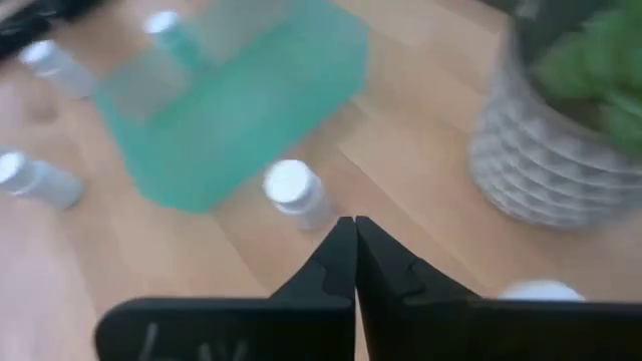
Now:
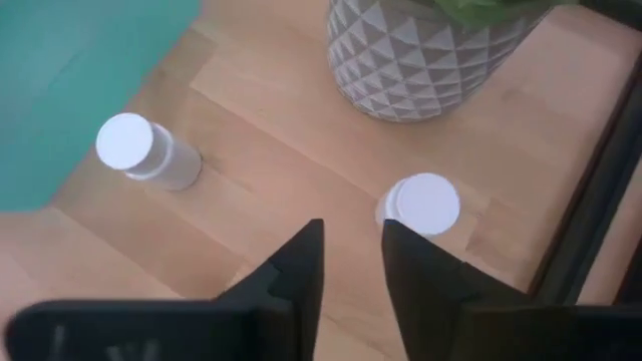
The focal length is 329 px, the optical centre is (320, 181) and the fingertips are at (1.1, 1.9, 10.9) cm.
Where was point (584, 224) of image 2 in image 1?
out of view
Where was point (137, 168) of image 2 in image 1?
[288, 204]
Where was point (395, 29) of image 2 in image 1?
[554, 143]
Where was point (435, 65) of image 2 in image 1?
[588, 180]
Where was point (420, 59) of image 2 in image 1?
[573, 172]
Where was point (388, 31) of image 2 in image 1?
[545, 142]
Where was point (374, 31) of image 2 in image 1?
[529, 139]
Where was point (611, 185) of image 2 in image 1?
out of view
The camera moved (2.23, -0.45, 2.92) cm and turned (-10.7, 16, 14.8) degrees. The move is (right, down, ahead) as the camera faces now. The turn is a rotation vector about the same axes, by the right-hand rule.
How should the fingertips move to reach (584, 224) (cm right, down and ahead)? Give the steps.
In image 1: out of view, so can't triangulate
Depth ≈ 22.7 cm
Right of the camera ≈ 18.5 cm
Down from the camera ≈ 3.0 cm
From the fingertips = (right, down, depth) − fingertips = (18.5, 3.0, 22.7) − (1.1, 1.9, 10.9) = (17.4, 1.1, 11.8) cm
If I closed now, would that point be between the fingertips? no
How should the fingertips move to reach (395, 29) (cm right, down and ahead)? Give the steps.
In image 1: (554, 143)
Lens distortion: small
With the camera's turn undone = (554, 143) rotated by (10.7, -16, -14.8) degrees = (422, 45)
Shift in x = 422 − 395 = 27 px
Pixels from centre = 422 − 320 = 102 px
Depth = (focal length × move right − pixels from centre × move ahead) ÷ shift = (329 × 2.23 − 102 × 2.92) ÷ 27 = (733.67 − 297.84) ÷ 27 = 435.83 ÷ 27 = 16.1 cm
Right of the camera = (x − centre x) × depth ÷ focal length = (395 − 320) × 16.1 ÷ 329 = 3.7 cm
Down from the camera = (y − centre y) × depth ÷ focal length = (29 − 181) × 16.1 ÷ 329 = -7.4 cm
From the fingertips = (right, down, depth) − fingertips = (3.7, -7.4, 16.1) − (1.1, 1.9, 10.9) = (2.6, -9.3, 5.2) cm
If I closed now, would that point be between the fingertips? no
